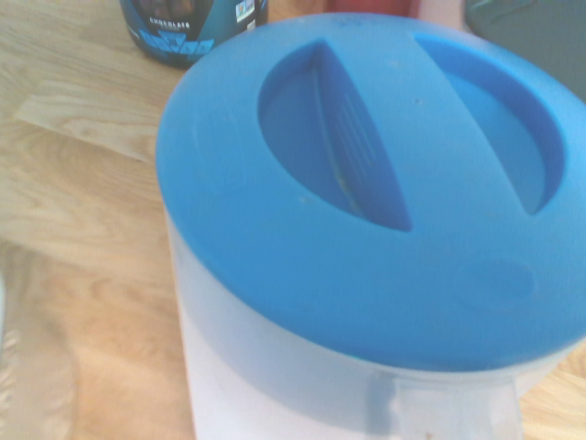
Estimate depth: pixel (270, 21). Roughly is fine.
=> Approx. 54 centimeters
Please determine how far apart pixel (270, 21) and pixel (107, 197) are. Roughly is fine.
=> Approx. 24 centimeters
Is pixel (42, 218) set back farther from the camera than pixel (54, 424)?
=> Yes
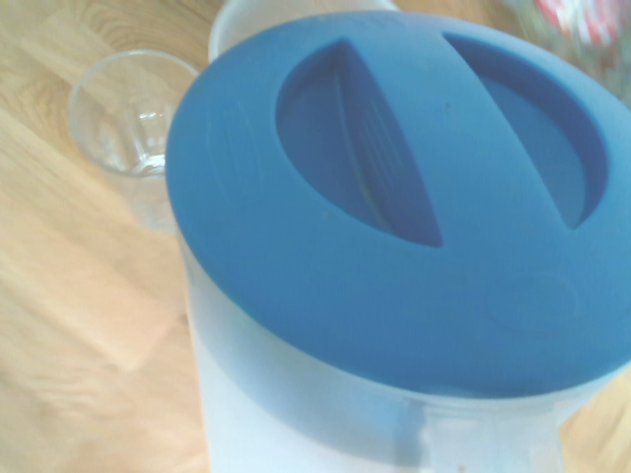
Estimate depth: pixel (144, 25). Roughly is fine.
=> Approx. 54 centimeters
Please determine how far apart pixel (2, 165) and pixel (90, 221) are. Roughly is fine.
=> Approx. 8 centimeters
